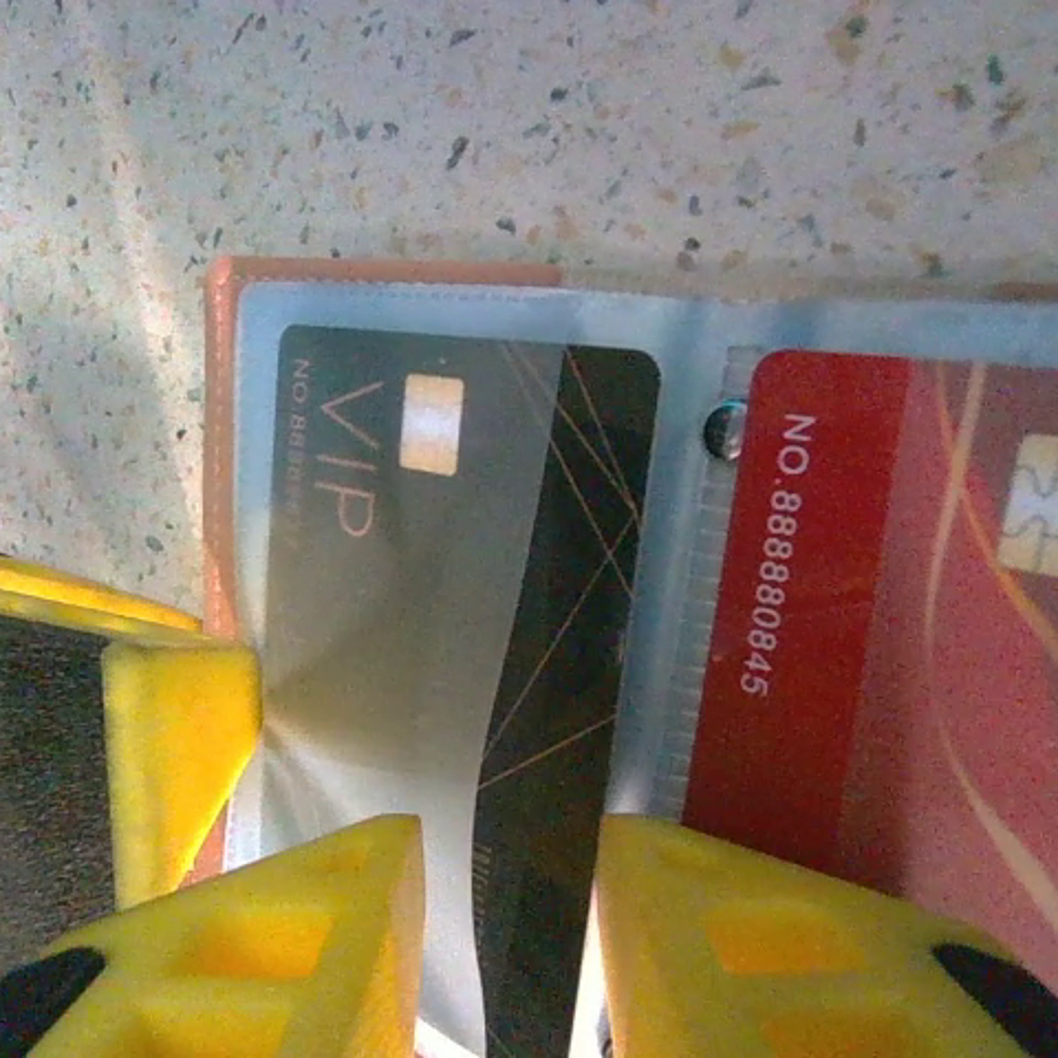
If the gripper drifted off the black VIP card near (457, 497) and ended up over the red credit card near (951, 715), which way did it drift, right or left? Right
If the red credit card near (951, 715) started tipping sideways toward the black VIP card near (457, 497), which side of the red credit card near (951, 715), left or right as the camera sees it, would need a brace? Left
